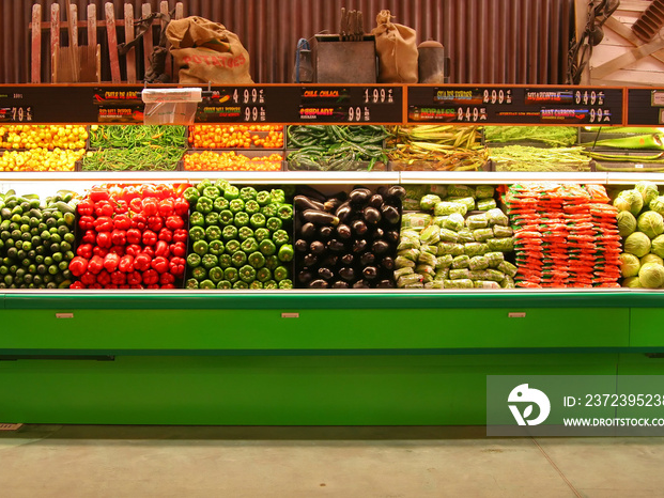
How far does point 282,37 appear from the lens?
6.84 meters

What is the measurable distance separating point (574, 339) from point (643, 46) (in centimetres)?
418

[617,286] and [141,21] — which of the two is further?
[141,21]

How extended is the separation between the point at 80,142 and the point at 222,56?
202cm

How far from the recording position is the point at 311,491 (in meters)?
3.34

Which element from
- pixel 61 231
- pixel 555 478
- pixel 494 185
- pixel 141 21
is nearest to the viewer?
pixel 555 478

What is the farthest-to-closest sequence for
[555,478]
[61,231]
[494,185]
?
[494,185] → [61,231] → [555,478]

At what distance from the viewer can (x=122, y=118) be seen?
4.81 metres

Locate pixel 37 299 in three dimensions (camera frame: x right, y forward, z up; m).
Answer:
(-2.00, 4.02, -0.34)

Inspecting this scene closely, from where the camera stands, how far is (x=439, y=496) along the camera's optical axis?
329 cm

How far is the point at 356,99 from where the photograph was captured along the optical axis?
4.90 metres

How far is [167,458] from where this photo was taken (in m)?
3.70

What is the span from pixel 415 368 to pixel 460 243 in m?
1.14

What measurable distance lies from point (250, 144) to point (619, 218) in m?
3.48

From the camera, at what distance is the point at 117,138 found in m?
6.23

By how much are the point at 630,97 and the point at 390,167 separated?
2.11m

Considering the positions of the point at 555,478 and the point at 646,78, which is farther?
the point at 646,78

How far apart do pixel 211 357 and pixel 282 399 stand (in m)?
0.58

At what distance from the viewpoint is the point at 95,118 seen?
4.82 metres

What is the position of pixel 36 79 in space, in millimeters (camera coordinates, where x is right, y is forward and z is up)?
(-3248, 6517, 1865)

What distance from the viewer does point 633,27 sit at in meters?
6.63

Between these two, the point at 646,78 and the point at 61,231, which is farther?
the point at 646,78

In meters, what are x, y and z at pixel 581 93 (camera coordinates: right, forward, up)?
(2.05, 4.98, 1.28)
